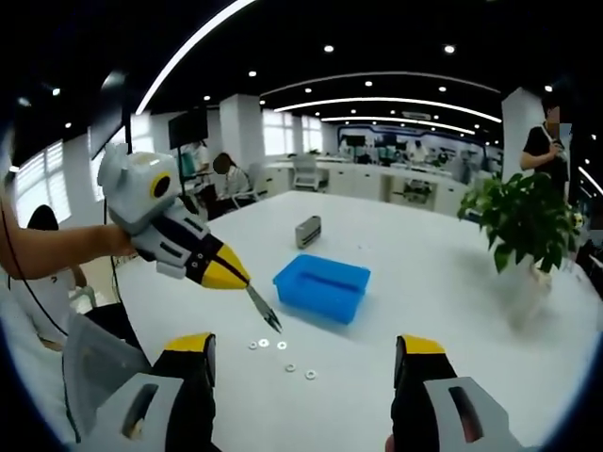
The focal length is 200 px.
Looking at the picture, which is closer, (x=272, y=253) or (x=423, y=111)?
(x=272, y=253)

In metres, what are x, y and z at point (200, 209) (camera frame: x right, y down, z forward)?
(-1.320, -0.412, 2.272)

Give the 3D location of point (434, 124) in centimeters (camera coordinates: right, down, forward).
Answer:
(367.2, -329.2, 397.3)

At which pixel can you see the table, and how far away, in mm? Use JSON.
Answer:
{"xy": [424, 282], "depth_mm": 419}

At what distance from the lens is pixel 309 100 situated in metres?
4.466

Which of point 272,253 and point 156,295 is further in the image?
point 272,253

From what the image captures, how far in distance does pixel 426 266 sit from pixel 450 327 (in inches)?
8.81

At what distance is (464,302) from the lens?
13.13 inches

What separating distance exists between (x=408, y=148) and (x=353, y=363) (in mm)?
5628

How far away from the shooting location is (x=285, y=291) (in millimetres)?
378

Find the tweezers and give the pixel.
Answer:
(265, 316)

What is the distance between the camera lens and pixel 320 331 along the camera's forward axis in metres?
0.326

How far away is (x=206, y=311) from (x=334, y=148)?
20.087ft

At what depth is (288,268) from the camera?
0.428m

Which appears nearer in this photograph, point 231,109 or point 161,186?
point 161,186

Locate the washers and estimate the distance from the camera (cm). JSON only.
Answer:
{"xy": [282, 345], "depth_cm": 30.3}

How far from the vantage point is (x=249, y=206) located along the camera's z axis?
1034mm

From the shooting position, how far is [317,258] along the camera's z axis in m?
0.451

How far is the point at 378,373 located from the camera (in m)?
0.239

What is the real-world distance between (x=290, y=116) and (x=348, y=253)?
6.245 m

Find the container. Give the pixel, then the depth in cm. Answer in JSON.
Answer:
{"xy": [320, 288], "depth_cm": 43.0}
